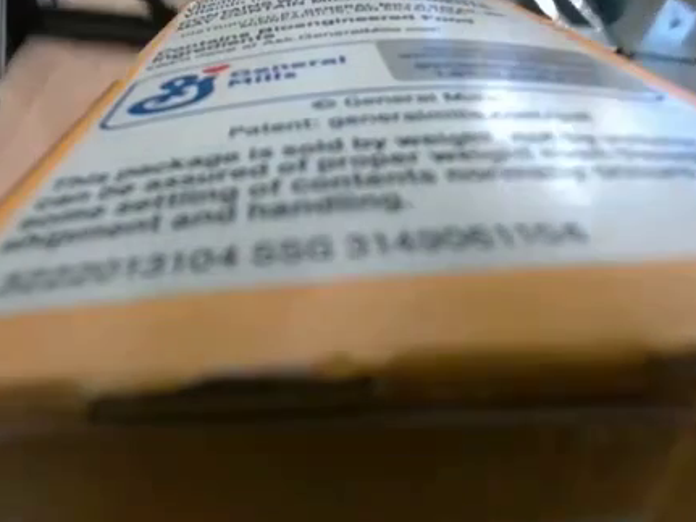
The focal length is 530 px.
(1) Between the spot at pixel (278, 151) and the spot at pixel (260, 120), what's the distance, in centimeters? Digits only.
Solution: 0.8
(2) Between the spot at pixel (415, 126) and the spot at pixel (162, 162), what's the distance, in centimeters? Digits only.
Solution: 3.1
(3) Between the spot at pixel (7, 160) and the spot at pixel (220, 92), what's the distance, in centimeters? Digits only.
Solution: 58.2
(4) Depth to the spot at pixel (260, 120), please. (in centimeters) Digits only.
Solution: 6.7
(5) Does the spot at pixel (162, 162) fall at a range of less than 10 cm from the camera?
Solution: Yes
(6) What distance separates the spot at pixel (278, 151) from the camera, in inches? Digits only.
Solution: 2.4
